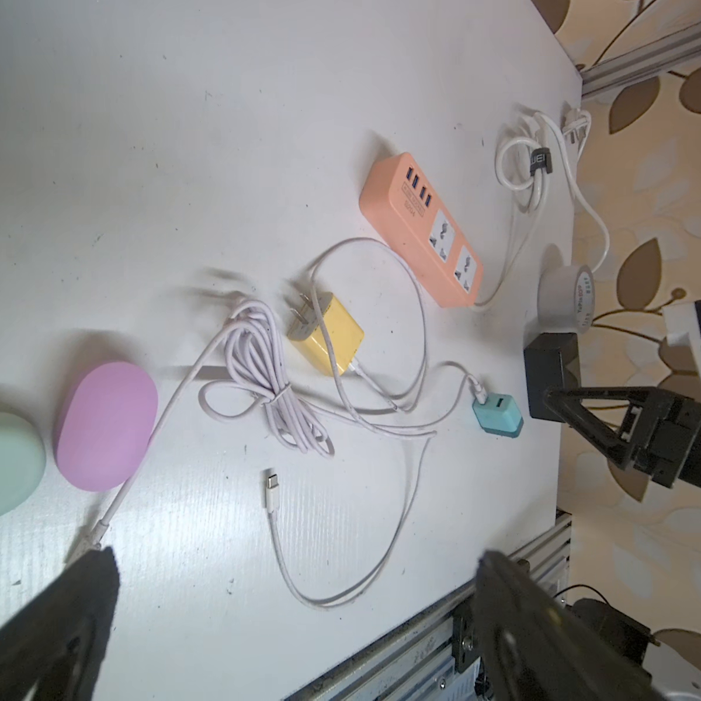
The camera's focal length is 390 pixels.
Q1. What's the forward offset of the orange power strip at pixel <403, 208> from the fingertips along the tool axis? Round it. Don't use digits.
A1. twenty-seven centimetres

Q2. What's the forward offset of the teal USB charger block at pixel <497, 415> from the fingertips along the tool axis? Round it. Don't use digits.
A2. thirty centimetres

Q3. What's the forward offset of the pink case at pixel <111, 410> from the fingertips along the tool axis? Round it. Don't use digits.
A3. nine centimetres

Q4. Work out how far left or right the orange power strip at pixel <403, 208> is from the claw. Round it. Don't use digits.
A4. right: nine centimetres

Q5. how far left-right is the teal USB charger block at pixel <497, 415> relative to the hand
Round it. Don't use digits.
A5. right: twenty-three centimetres

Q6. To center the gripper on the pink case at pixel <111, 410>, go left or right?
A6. left

